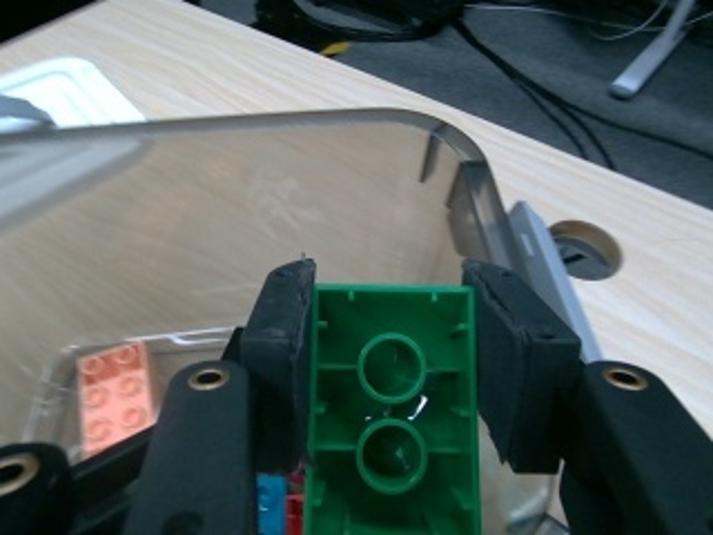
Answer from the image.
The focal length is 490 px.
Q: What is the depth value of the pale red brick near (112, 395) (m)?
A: Maybe 0.230 m.
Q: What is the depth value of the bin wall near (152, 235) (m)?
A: Maybe 0.223 m.
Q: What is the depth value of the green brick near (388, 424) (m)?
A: Maybe 0.083 m.
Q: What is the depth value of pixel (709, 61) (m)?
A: Maybe 1.594 m.
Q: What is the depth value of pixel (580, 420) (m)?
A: Maybe 0.067 m.
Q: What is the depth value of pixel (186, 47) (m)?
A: Maybe 0.461 m.
